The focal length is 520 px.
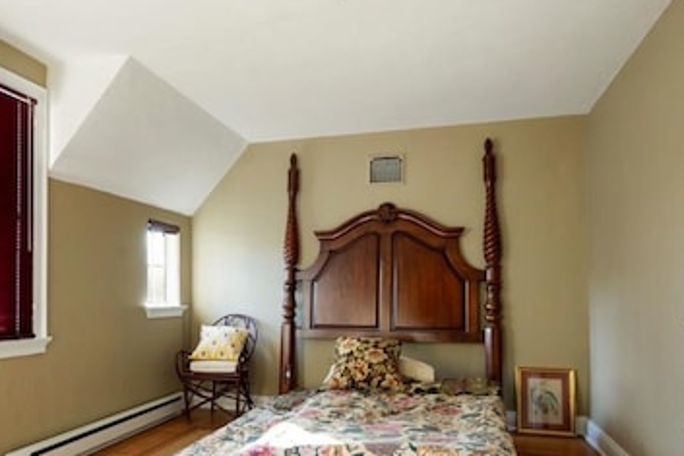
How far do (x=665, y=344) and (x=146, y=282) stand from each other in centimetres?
358

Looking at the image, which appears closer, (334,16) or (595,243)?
(334,16)

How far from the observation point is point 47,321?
3.10 metres

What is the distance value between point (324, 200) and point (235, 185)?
88 cm

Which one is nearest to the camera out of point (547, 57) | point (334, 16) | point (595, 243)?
point (334, 16)

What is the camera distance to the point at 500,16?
9.70ft

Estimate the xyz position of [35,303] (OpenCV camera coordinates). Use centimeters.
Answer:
(-191, 47, 303)

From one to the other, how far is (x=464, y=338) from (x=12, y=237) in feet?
10.9

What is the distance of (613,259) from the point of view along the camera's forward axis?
365cm

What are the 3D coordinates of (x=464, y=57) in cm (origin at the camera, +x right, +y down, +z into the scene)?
(71, -100, 343)

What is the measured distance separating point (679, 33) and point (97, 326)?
377 centimetres

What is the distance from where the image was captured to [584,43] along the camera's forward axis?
3.31m

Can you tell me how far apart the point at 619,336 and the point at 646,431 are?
700 mm

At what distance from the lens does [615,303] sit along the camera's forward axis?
3.59 m

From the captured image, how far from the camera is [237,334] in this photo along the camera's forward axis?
173 inches

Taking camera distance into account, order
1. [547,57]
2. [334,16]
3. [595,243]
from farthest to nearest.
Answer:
[595,243] → [547,57] → [334,16]

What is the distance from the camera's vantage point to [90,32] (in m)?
2.91

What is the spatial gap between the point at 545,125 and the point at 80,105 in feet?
11.4

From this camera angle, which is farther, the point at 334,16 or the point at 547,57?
the point at 547,57

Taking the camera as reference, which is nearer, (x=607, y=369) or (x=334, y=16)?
(x=334, y=16)

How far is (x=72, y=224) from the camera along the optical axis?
342cm

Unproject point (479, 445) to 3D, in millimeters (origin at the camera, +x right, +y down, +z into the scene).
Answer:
(569, 921, 2177)

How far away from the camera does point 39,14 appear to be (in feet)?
8.89
